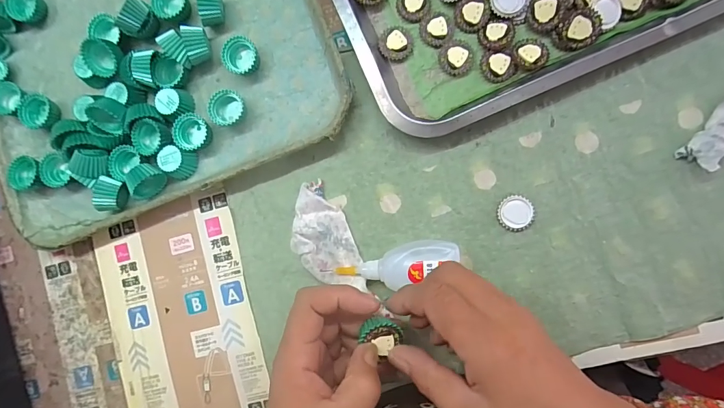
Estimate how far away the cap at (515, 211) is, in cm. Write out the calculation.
Endpoints: (496, 213), (534, 213)
True size ≈ 3.2 cm
Size in the image = 534 - 496 = 38 px
Focal length ≈ 390 px
Depth = focal length · true size / size in the image = 390 · 3.2 / 38 = 32.8 cm
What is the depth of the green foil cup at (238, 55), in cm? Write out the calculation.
Endpoints: (240, 35), (240, 75)
True size ≈ 3.4 cm
Size in the image = 75 - 35 = 40 px
Depth = focal length · true size / size in the image = 390 · 3.4 / 40 = 33.1 cm
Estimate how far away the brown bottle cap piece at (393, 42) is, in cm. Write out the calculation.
Endpoints: (395, 26), (395, 62)
True size ≈ 3.0 cm
Size in the image = 62 - 26 = 36 px
Depth = focal length · true size / size in the image = 390 · 3.0 / 36 = 32.5 cm
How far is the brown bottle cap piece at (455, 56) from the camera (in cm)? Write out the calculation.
Endpoints: (455, 40), (455, 77)
True size ≈ 3.0 cm
Size in the image = 77 - 40 = 37 px
Depth = focal length · true size / size in the image = 390 · 3.0 / 37 = 31.6 cm
